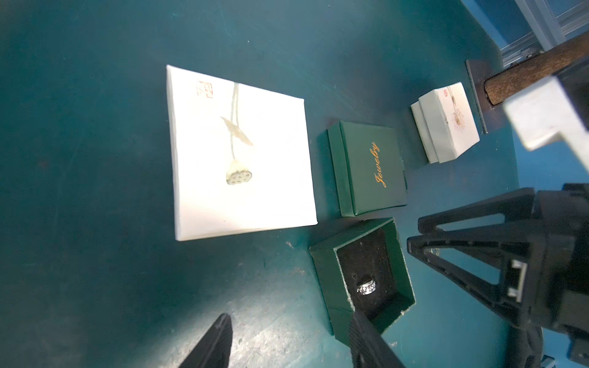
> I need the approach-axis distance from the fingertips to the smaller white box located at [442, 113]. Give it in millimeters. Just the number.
209
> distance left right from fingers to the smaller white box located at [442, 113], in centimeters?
right 18.8
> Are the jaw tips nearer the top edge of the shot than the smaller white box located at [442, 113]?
no
